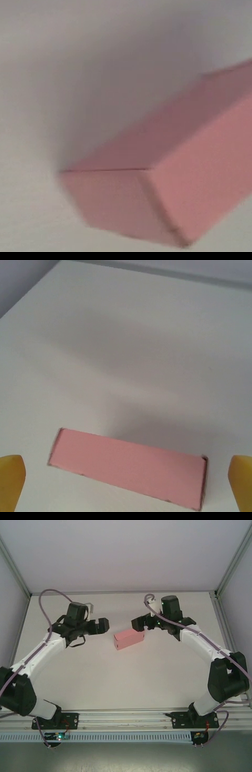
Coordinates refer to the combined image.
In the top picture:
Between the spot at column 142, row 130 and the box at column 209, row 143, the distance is 3 inches.
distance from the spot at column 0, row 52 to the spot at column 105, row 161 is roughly 4 inches
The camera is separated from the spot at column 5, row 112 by 11 inches.
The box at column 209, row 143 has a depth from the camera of 9 inches.
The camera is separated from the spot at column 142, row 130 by 12 inches.
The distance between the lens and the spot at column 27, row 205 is 11 inches.
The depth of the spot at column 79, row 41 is 13 inches.
